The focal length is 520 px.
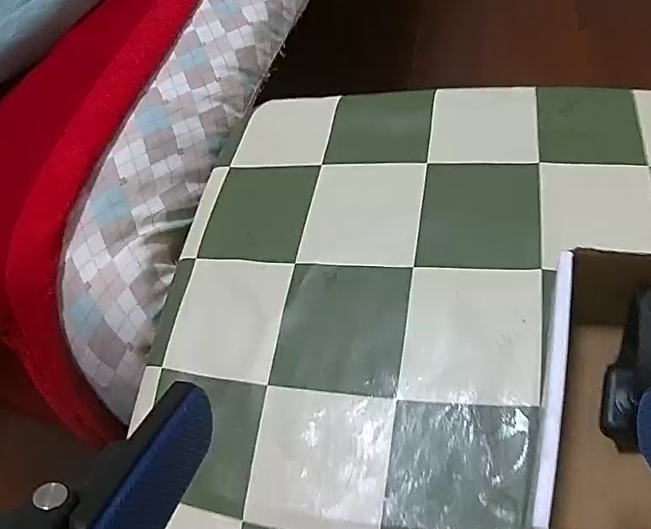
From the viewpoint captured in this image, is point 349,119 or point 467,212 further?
point 349,119

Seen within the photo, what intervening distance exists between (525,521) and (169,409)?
0.20 meters

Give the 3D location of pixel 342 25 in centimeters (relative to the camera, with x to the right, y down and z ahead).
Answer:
(2.5, -59.3, 120.3)

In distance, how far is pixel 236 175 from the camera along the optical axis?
38.6 cm

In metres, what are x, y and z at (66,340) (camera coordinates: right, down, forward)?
(-0.202, 0.060, 0.365)

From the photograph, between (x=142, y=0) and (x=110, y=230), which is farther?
(x=142, y=0)

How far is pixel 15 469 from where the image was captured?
83.0cm

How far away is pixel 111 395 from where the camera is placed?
394mm

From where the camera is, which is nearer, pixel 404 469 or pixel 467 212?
pixel 404 469

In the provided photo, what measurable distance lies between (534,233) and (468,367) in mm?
92

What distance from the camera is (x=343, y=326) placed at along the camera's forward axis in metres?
0.30

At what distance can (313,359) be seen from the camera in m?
0.29

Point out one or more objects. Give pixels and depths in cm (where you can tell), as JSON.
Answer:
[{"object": "box", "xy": [554, 380], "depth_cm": 18.1}, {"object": "band", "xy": [639, 363]}]

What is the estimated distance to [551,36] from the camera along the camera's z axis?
3.265ft

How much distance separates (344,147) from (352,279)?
109 mm

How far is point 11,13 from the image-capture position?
46.5 cm

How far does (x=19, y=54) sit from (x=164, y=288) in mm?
349

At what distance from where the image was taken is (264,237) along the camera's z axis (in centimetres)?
34.9
